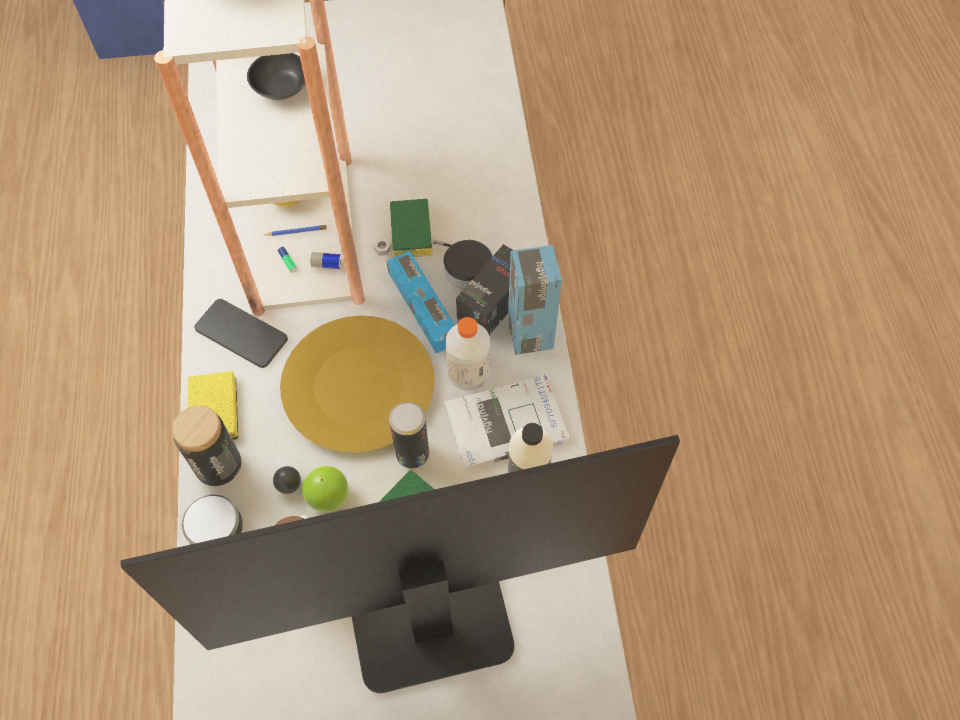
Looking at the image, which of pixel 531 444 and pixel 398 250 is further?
pixel 398 250

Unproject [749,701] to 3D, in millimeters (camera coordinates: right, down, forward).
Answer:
(542, 686, 2037)

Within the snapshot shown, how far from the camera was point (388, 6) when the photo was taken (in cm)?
207.3

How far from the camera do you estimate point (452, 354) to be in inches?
61.51

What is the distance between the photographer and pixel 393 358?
1673mm

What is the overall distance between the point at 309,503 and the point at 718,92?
1.861 metres

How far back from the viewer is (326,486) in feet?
4.931

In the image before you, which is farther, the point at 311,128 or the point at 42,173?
the point at 42,173

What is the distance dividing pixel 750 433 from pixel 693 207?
646mm

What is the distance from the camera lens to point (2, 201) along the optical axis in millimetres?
2644

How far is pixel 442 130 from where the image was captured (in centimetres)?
191.4

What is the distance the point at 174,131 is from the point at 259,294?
1.240 m

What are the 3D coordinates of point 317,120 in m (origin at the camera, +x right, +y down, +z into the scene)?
(-0.213, -0.314, 1.328)

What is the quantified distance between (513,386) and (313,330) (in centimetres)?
34.7

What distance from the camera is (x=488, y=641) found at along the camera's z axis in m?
1.446

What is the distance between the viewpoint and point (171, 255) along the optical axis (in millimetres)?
2561

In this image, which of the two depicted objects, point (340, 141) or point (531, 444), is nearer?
point (531, 444)
